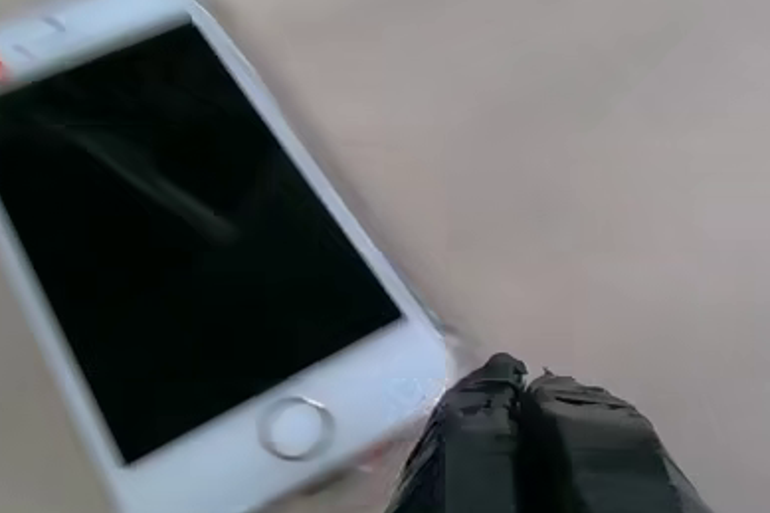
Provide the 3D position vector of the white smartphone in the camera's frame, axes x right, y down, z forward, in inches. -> -1.0, 0.0, 5.5
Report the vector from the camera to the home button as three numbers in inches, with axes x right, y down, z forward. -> -0.9, 0.6, 5.3
